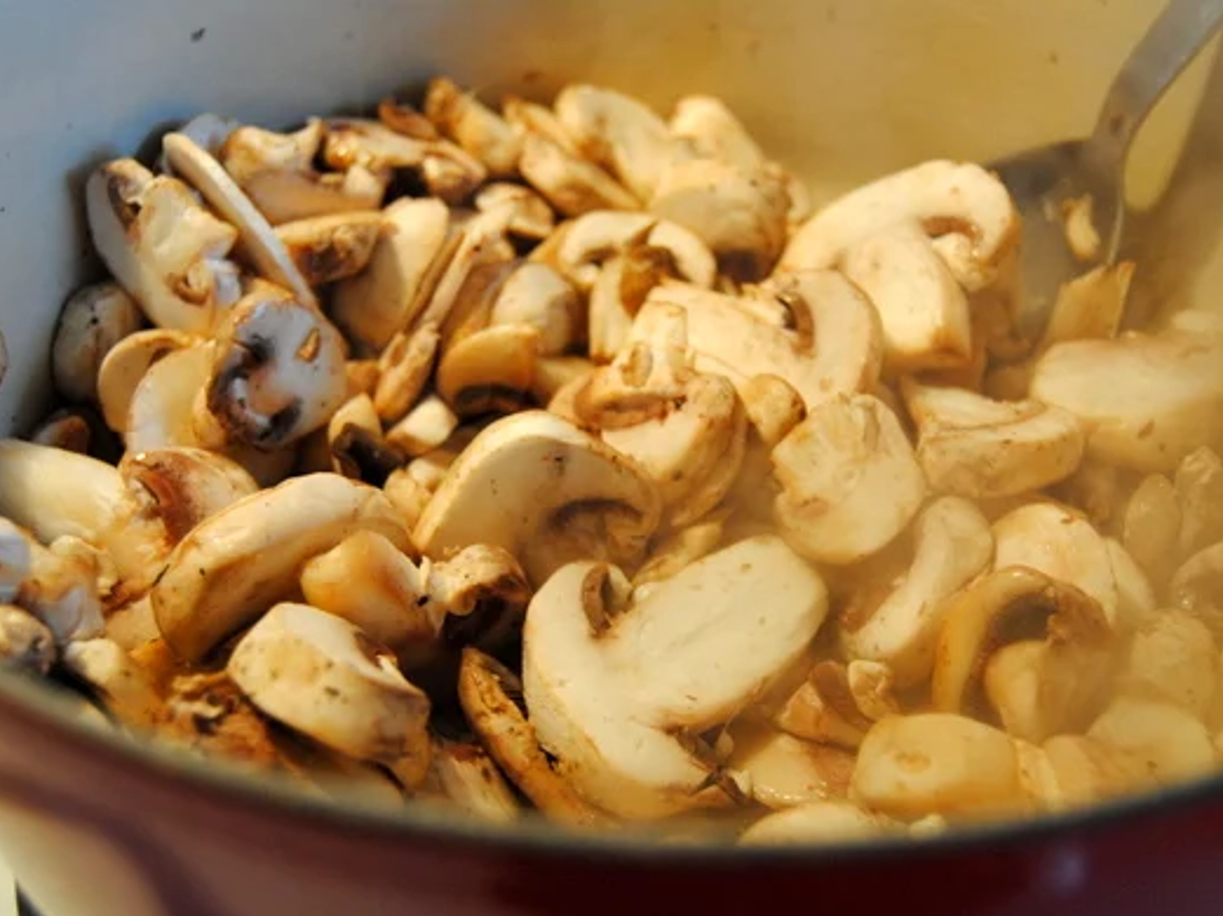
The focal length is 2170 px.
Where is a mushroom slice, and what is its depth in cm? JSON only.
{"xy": [660, 668], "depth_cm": 28.6}
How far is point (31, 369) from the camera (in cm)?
32.9
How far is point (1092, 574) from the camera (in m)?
0.304
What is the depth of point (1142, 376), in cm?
33.1
